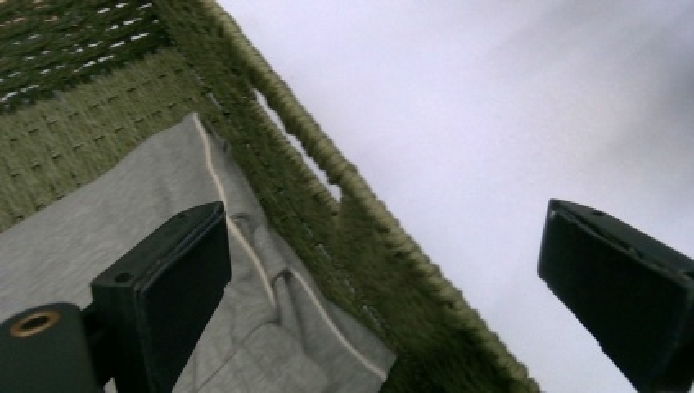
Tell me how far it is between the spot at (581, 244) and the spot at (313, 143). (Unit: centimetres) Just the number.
8.2

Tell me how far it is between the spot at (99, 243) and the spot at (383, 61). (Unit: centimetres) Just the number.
24.3

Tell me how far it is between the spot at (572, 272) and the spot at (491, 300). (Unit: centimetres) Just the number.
14.9

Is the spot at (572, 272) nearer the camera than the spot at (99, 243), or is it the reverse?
spot at (572, 272)

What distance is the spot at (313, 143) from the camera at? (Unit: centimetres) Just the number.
12.1

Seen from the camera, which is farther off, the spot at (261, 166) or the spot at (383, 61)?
spot at (383, 61)

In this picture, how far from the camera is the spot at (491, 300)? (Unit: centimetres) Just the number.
22.1

